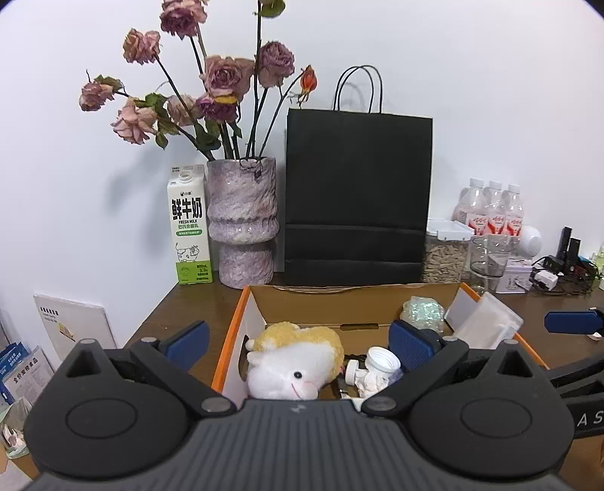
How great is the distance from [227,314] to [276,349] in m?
0.234

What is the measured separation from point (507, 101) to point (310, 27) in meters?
0.492

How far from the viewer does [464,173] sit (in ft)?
1.778

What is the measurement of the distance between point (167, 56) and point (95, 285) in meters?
0.662

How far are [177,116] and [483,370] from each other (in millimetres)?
544

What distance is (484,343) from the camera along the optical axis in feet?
0.844

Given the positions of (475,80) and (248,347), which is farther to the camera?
(475,80)

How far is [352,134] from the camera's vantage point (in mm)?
435

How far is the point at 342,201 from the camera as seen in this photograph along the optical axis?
470 millimetres

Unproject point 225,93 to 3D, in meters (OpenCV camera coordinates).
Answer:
(-0.099, -0.214, 0.326)

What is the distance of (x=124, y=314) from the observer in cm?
70.7

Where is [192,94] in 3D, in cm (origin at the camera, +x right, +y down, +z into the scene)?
(-22.9, -34.0, 50.4)

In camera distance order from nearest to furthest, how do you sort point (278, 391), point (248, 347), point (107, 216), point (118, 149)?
point (278, 391) < point (248, 347) < point (118, 149) < point (107, 216)

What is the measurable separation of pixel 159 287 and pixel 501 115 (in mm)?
962

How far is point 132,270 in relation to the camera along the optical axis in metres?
0.656

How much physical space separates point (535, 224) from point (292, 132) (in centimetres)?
68.0

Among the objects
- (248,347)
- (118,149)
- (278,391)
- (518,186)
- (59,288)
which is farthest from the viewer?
(59,288)

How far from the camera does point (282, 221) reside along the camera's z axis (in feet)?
1.787

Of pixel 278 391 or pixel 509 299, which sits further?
pixel 509 299

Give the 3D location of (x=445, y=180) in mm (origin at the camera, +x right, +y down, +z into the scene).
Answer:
(323, -161, 552)

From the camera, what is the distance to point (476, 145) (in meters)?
0.518

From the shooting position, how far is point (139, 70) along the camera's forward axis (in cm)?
48.3

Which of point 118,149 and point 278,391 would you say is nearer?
point 278,391
